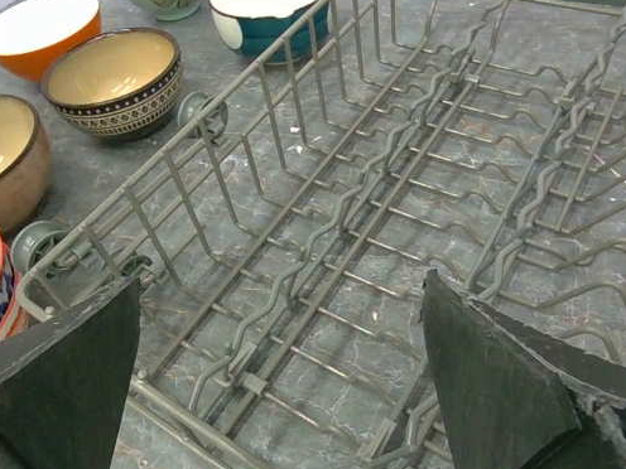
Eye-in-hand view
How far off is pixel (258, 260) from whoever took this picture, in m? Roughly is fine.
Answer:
Roughly 0.35 m from the viewpoint.
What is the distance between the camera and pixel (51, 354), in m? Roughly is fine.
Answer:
About 0.09 m from the camera.
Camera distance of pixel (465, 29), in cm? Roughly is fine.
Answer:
Its depth is about 50 cm.
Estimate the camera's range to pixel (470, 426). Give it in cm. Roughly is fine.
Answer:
11 cm.
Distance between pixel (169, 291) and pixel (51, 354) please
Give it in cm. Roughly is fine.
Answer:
About 26 cm.
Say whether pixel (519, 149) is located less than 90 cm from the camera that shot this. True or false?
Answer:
True.
